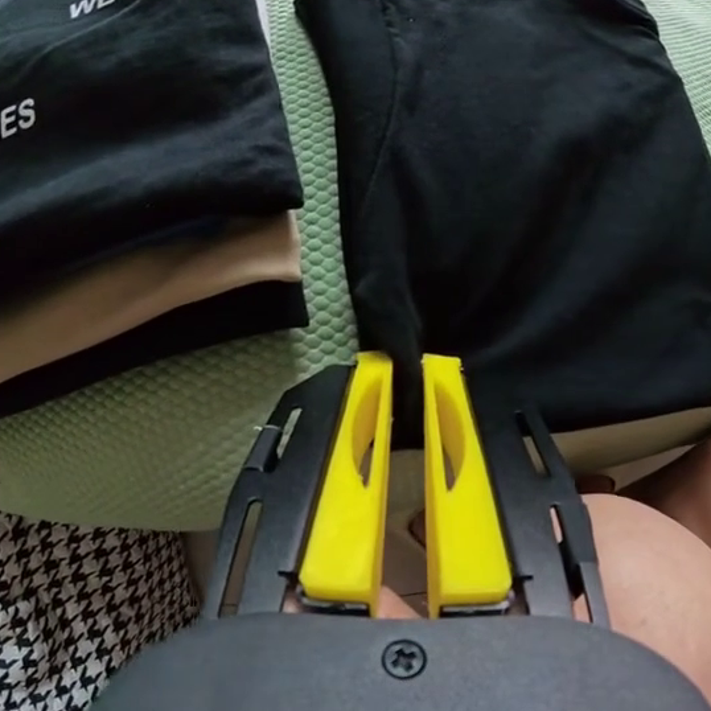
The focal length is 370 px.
Q: how far away is the spot at column 419, row 144 from the camera in this shot
A: 19.0 cm.
Q: Any idea how far the spot at column 164, row 453 is from the spot at column 140, row 383?
A: 4.4 cm.
Q: Estimate depth: the spot at column 247, row 224.
A: 16.4 cm.
Q: Is the spot at column 140, row 383 in excess of 10 cm from the lens? True or false?
A: True.
Q: How far does the spot at column 247, row 224 sit from the spot at column 337, row 152?
A: 8.5 cm.
